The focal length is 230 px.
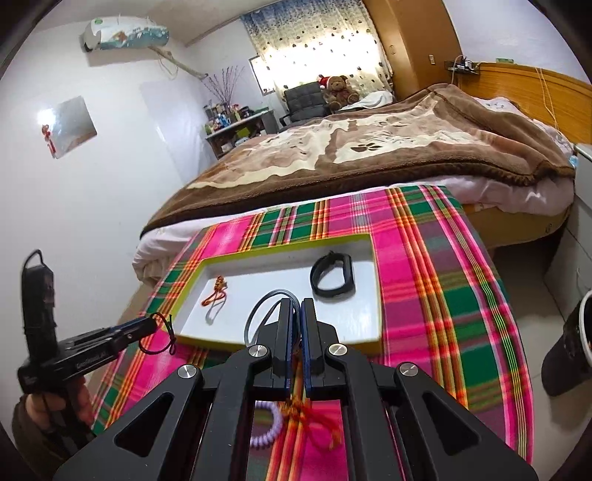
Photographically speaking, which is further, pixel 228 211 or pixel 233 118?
pixel 233 118

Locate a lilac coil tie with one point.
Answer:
(266, 429)

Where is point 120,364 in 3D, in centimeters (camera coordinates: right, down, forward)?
(-30.2, 20.0, 26.8)

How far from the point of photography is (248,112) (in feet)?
7.41

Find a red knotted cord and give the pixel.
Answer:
(215,294)

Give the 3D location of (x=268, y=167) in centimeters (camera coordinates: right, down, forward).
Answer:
(-11.3, -34.6, 93.4)

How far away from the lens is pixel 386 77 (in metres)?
1.80

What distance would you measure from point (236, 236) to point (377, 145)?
0.71 meters

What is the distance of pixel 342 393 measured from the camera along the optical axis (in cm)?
6.5

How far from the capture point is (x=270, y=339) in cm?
9.0

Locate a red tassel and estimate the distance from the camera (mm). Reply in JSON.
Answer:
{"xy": [315, 418], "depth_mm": 160}

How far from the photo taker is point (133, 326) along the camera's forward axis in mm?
179

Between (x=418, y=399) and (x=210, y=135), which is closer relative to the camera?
(x=418, y=399)

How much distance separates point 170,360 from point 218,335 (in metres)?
0.09

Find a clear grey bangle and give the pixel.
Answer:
(265,307)

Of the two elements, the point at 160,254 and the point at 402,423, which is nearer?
the point at 402,423

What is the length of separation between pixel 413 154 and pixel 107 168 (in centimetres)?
175.1

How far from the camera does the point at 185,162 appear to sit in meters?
1.93

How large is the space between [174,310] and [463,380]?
36.5cm

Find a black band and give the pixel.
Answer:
(332, 278)

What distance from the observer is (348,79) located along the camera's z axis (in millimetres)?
1954

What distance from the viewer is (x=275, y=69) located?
79.53 inches
